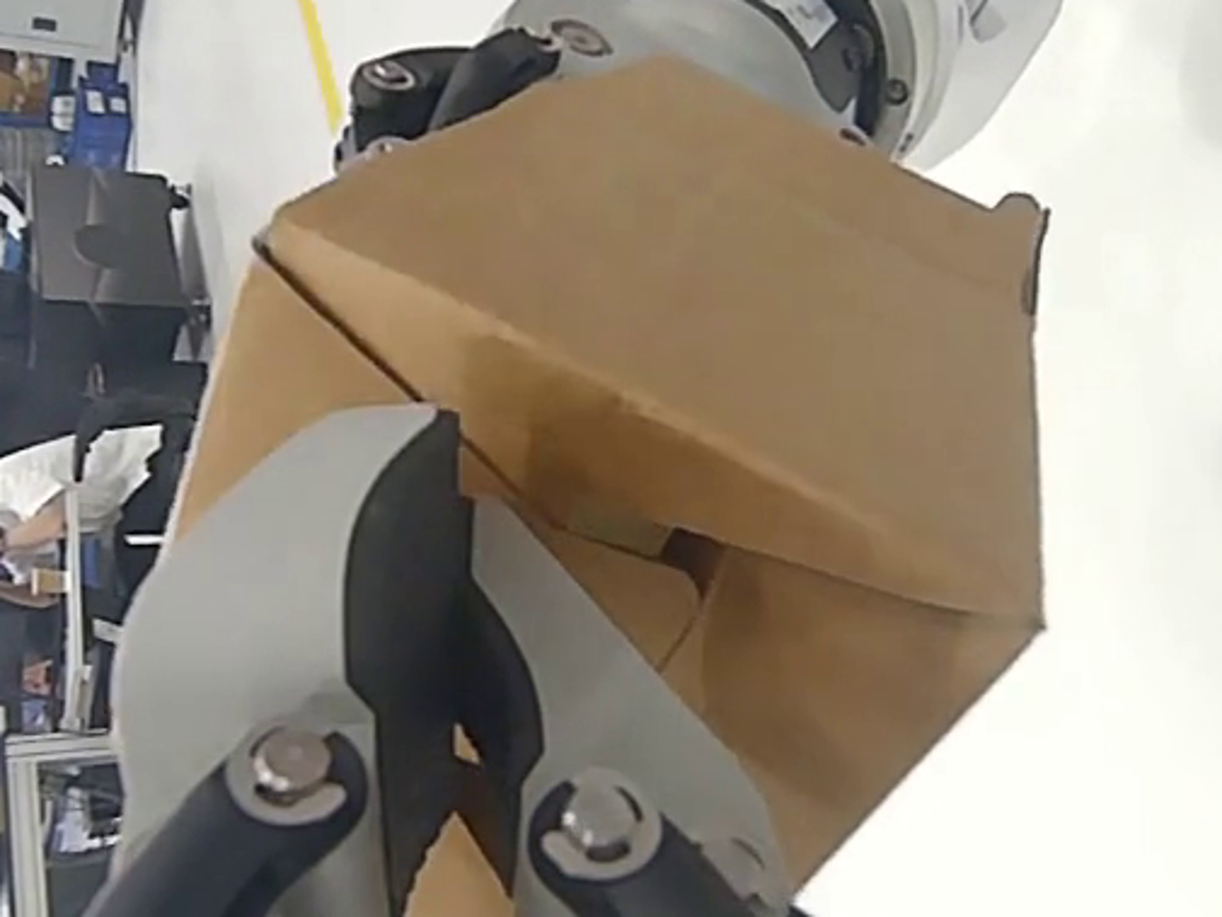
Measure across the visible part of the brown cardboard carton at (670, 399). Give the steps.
True size: about 8.6 cm
Endpoints: (313, 192), (1039, 613)
Apparent size = sqrt((1039 - 313)^2 + (613 - 192)^2) = 839 px
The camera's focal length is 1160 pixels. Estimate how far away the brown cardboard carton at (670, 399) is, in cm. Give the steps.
Depth = focal length * true size / apparent size = 1160 * 8.6 / 839 = 11.9 cm
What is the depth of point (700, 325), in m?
0.127
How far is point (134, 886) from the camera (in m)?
0.079
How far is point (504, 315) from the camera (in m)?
0.119
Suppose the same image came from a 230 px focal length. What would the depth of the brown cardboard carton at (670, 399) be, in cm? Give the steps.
Depth = focal length * true size / apparent size = 230 * 8.6 / 839 = 2.4 cm
